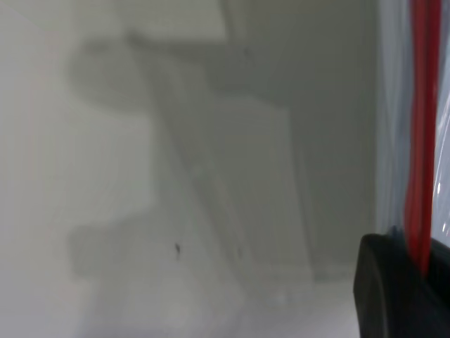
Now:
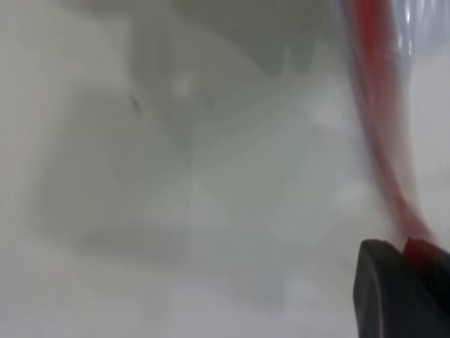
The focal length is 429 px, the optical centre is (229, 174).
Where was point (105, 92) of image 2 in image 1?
[148, 223]
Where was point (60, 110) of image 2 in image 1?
[106, 236]
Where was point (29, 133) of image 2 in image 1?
[76, 254]
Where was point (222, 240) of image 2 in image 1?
out of view
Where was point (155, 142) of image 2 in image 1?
[185, 269]
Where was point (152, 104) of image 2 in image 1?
[187, 235]
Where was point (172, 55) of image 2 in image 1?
[210, 196]
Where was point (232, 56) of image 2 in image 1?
[261, 200]
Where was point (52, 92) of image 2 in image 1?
[103, 221]
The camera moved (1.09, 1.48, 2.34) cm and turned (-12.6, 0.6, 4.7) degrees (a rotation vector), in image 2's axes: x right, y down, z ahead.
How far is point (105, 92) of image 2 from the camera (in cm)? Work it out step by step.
Match in image 1: (148, 223)
Lens distortion: small
With the camera's turn undone = (148, 223) rotated by (12.6, -0.6, -4.7) degrees = (144, 135)
Parallax in y = 135 - 92 = 43 px
Pixels from centre = 135 - 174 = -39 px
Depth = (focal length * move down - pixels from centre * move ahead) / parallax = (429 * 1.48 - (-39) * 2.34) / 43 = (634.92 - (-91.26)) / 43 = 726.18 / 43 = 16.9 cm
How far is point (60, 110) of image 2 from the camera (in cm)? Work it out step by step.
Match in image 1: (106, 236)
Lens distortion: small
With the camera's turn undone = (106, 236) rotated by (12.6, -0.6, -4.7) degrees = (104, 151)
Parallax in x = 104 - 60 = 44 px
Pixels from centre = 104 - 229 = -125 px
Depth = (focal length * move right - pixels from centre * move ahead) / parallax = (429 * 1.09 - (-125) * 2.34) / 44 = (467.61 - (-292.5)) / 44 = 760.11 / 44 = 17.3 cm
